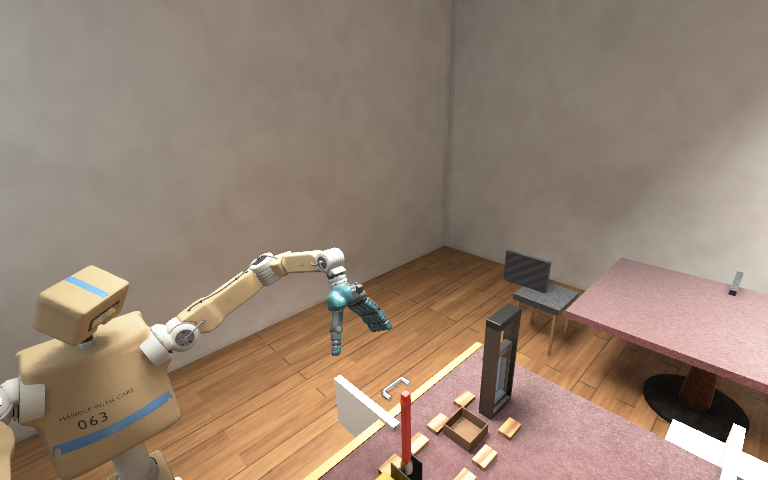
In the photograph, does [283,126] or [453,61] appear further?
[453,61]

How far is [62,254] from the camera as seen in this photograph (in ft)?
8.257

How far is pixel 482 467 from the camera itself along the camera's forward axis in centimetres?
150.3

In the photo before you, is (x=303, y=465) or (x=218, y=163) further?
(x=218, y=163)

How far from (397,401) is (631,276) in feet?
6.843

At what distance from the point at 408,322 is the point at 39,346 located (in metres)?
2.996

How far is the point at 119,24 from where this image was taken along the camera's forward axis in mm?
2427

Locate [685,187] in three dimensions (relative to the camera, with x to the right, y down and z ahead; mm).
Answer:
(2675, -466, 3351)

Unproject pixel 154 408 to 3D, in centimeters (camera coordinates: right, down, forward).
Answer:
(-73.9, 54.3, 121.6)

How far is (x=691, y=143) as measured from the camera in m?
3.238

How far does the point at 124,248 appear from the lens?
275.7 centimetres

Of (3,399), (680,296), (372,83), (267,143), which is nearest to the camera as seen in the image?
(3,399)

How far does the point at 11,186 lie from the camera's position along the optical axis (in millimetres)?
2268

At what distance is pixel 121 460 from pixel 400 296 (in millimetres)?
3201

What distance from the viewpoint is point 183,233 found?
3015mm

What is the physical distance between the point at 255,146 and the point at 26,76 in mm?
1440

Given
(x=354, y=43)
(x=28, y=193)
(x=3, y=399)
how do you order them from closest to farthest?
(x=3, y=399) < (x=28, y=193) < (x=354, y=43)

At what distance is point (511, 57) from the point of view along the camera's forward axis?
4.137 m

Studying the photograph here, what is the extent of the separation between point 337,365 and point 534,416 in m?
1.857

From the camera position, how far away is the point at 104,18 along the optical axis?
2.370m

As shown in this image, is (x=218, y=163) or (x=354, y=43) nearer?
(x=218, y=163)

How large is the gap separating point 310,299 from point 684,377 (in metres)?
3.361

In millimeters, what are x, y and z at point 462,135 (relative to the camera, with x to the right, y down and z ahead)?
(1010, -1345, 4862)
